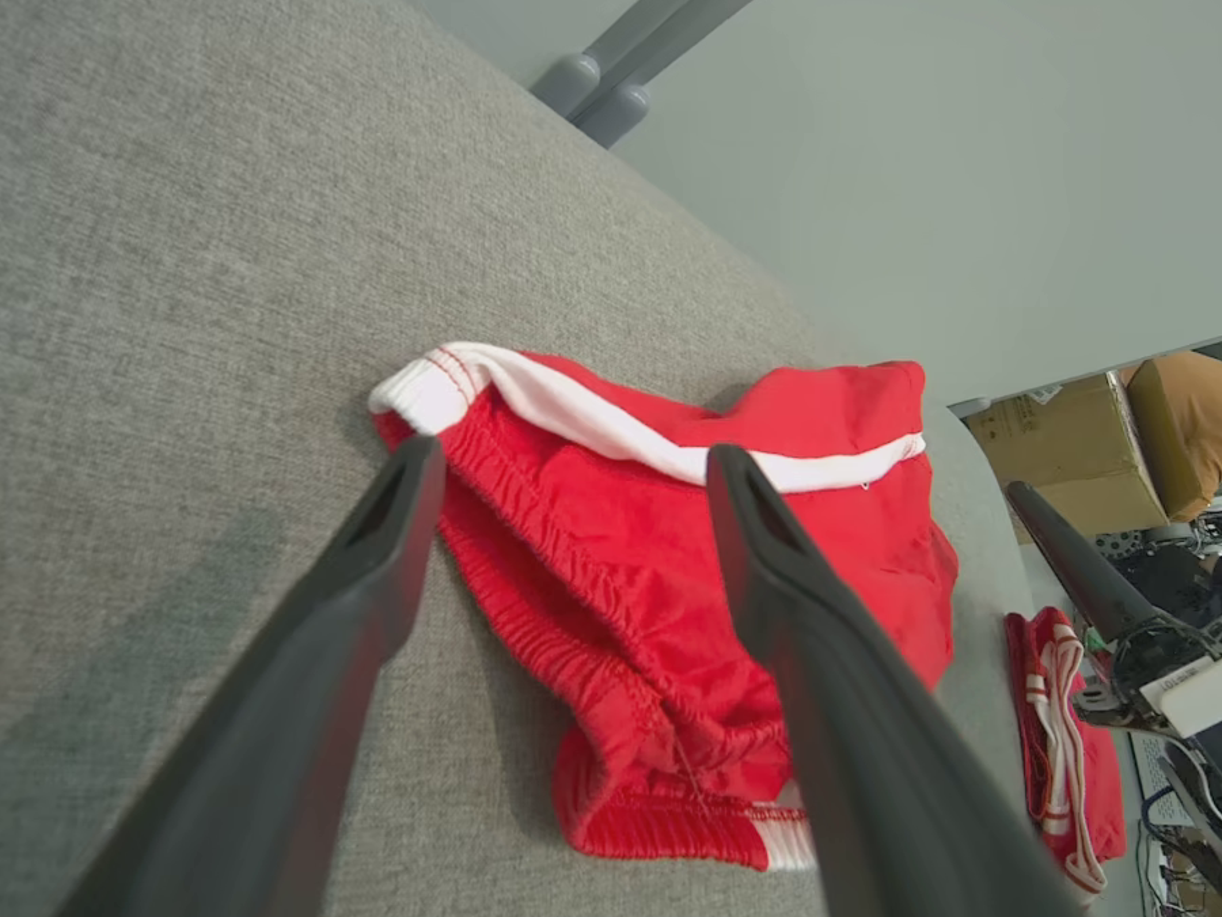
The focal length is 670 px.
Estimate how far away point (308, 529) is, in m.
0.136
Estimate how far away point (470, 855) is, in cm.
14.0
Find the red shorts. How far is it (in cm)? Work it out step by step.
Location: (634, 559)
Opposite edges: (646, 858), (667, 398)
Apparent span = √((667 − 646)² + (858 − 398)²) = 460 px
Actual span ≈ 12.9 cm
Depth = focal length × actual span / apparent span = 670 × 12.9 / 460 = 18.8 cm
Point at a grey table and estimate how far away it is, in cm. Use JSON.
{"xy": [25, 298], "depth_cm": 11.3}
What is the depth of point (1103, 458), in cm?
105.0
